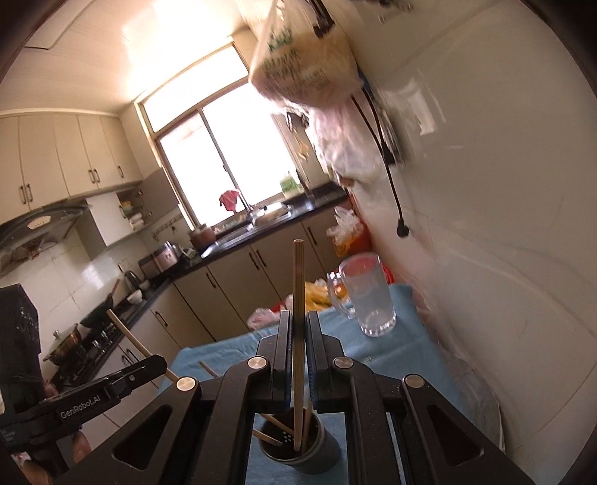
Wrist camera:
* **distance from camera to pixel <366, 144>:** 511 mm
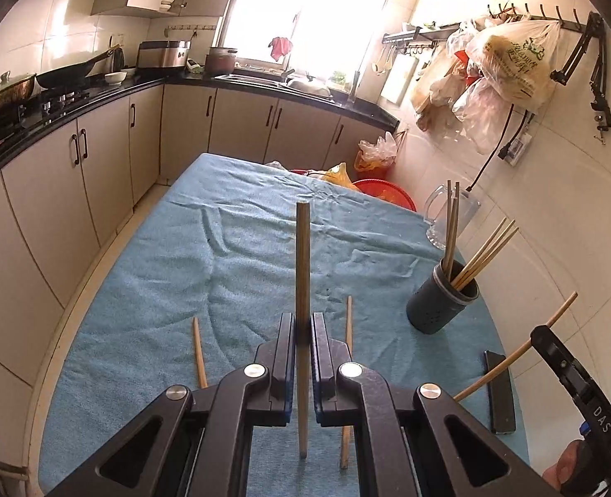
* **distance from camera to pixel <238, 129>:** 1366 mm
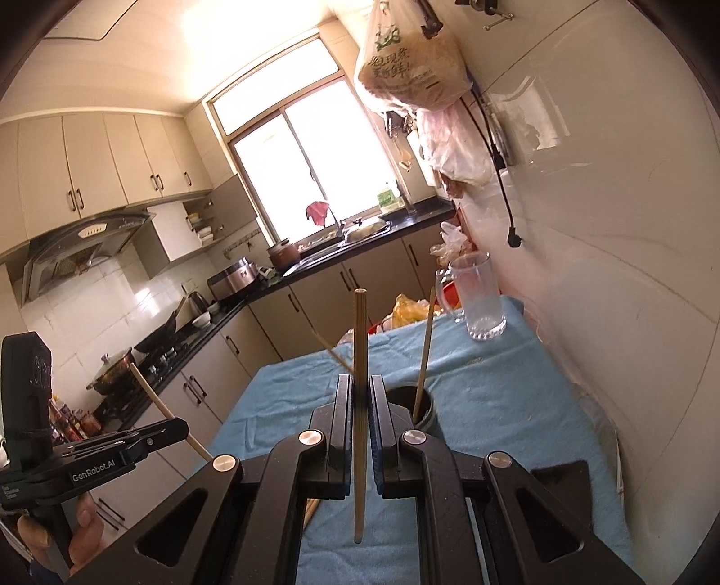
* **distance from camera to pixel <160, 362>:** 1146 mm
